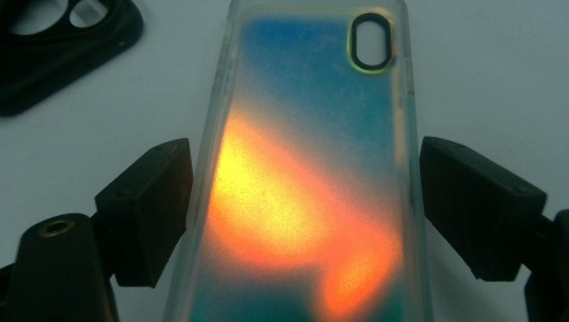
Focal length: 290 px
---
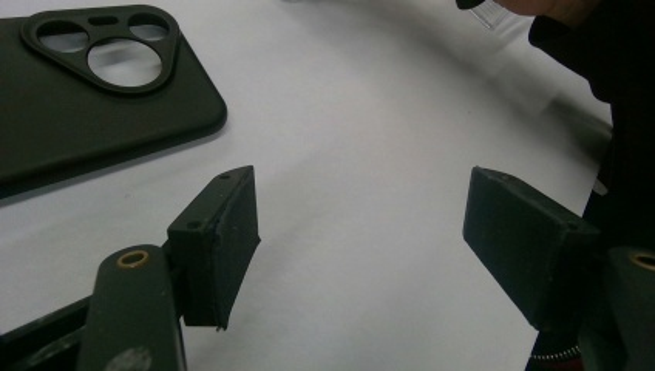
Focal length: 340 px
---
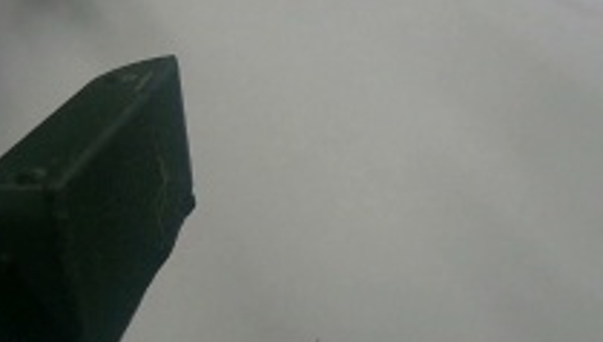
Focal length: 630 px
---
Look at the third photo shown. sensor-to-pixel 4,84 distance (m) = 0.30
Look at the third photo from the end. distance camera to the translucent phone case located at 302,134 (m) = 0.09
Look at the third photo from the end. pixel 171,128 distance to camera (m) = 0.12
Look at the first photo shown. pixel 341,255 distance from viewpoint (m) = 0.08
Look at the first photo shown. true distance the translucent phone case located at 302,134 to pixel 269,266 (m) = 0.04
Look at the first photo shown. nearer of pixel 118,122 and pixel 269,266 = pixel 269,266
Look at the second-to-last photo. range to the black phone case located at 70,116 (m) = 0.13
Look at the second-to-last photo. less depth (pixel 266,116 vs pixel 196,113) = pixel 196,113
